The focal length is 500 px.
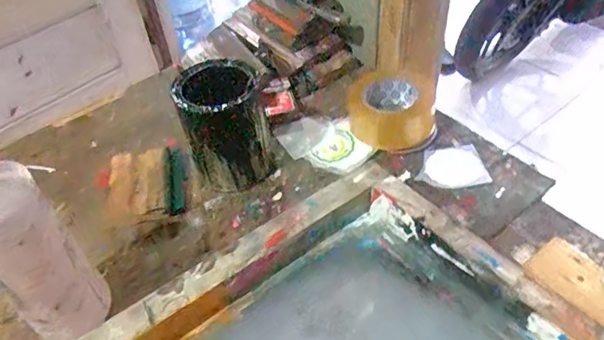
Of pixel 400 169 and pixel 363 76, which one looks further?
pixel 363 76

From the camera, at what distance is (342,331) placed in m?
0.51

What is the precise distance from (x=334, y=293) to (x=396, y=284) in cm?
6.9

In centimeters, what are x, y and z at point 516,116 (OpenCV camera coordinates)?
(69.8, -17.5, 162.6)

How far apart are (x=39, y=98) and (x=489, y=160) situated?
4.649ft

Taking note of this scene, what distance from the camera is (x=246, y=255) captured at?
528 millimetres

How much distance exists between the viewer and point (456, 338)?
501 mm

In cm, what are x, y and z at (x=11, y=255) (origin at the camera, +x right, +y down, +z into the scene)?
(-24.5, 7.2, 42.0)

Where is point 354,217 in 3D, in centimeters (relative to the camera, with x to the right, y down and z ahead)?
(6.4, 5.9, 61.4)

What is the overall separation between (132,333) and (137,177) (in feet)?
0.82

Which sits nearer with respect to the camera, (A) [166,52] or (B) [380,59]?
(B) [380,59]

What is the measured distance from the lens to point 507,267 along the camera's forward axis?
518 millimetres

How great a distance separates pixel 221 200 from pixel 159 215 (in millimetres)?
81

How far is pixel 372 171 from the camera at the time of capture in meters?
0.61

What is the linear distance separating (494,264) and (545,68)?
1422 mm

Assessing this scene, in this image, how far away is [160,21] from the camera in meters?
1.90

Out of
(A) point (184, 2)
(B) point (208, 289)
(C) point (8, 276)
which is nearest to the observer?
(C) point (8, 276)

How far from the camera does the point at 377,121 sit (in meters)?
0.70

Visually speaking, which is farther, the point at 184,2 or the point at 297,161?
the point at 184,2

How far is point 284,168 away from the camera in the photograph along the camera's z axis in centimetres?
69.3

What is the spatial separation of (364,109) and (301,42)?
0.17 m

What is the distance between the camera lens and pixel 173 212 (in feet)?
2.13

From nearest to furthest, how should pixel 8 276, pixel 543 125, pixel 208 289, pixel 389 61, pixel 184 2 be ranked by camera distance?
pixel 8 276, pixel 208 289, pixel 389 61, pixel 543 125, pixel 184 2
